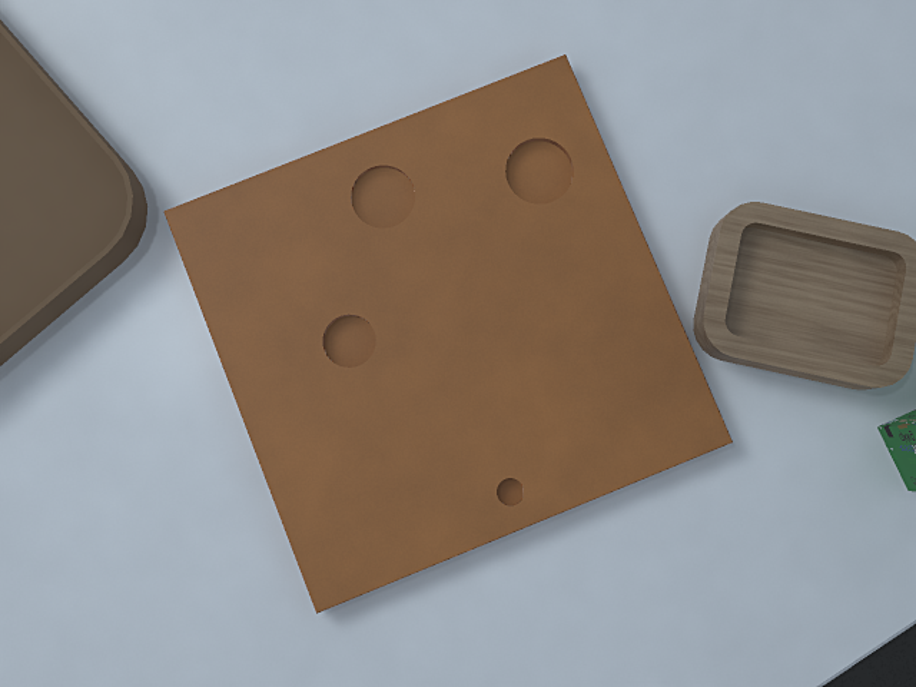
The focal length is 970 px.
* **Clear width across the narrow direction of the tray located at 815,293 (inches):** 1.9
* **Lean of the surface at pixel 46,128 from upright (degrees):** 90
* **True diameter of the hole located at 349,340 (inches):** 0.9
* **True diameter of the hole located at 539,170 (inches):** 1.2
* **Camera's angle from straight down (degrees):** 6
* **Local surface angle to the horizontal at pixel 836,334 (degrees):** 0
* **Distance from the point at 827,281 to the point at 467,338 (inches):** 6.1
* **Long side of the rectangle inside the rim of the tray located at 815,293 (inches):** 2.8
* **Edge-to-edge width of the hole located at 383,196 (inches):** 1.1
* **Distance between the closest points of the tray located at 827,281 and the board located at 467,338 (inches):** 0.2
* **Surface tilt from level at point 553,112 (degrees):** 0
